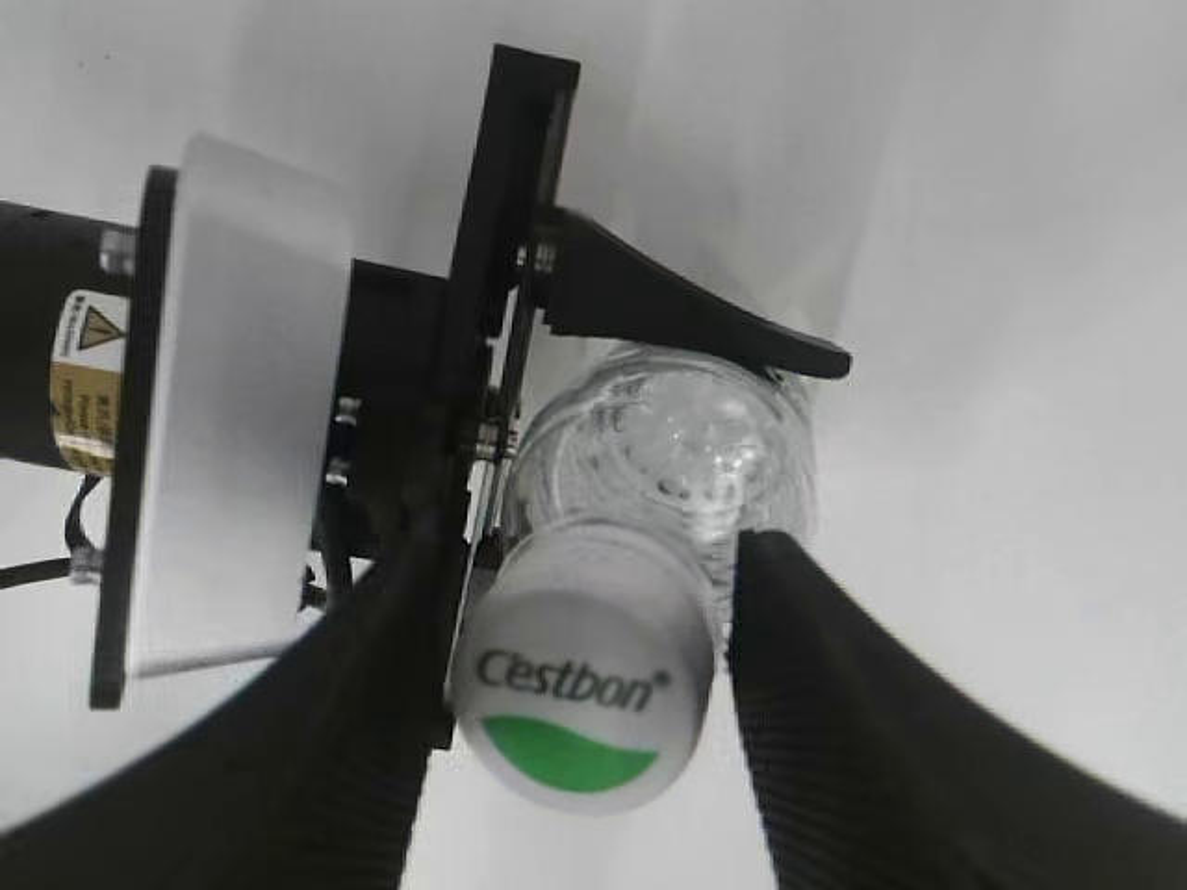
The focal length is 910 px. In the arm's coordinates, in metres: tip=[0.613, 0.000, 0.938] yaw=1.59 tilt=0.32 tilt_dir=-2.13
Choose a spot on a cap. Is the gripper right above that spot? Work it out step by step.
Cap: pixel (581, 696)
Spot straight below the gripper: (589, 601)
Gap right in the image ~ 0.003 m
Gap up in the image ~ -0.005 m
Image right, in the arm's axes = (cos(yaw), sin(yaw)) = (cos(1.59), sin(1.59)) = (-0.019, 1.000)
Image up, in the arm's axes = (-sin(yaw), cos(yaw)) = (-1.000, -0.019)
Move = gap right * image right + gap up * image up = 0.003 * (-0.019, 1.000) + (-0.005) * (-1.000, -0.019) = (0.005, 0.003) m
Goal = tip + move = (0.613, 0.000) + (0.005, 0.003) = (0.618, 0.003) m
Distance to move = sqrt(0.005**2 + 0.003**2) = 0.006 m
Lined up (within 0.02 m)? 0.006 < 0.02, so yes
